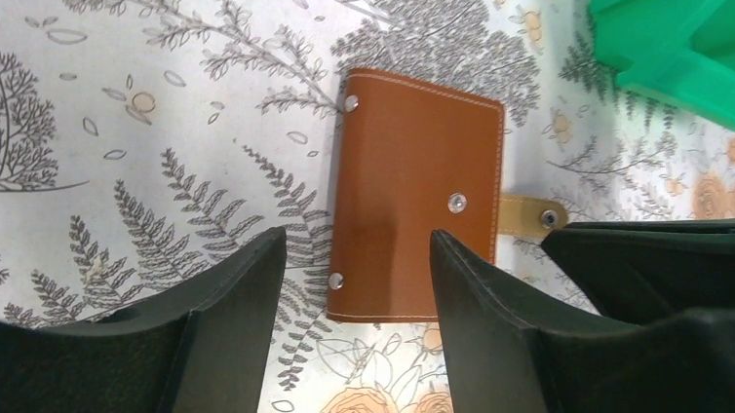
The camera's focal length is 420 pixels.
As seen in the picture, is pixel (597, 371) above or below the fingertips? Pixel (597, 371) appears below the fingertips in the picture.
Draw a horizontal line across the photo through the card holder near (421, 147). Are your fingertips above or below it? The fingertips appear below the card holder near (421, 147) in the photo.
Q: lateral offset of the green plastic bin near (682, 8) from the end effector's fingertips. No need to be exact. Roughly 16 cm to the right.
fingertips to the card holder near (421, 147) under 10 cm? Yes.
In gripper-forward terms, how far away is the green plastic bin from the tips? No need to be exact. Roughly 11 cm.
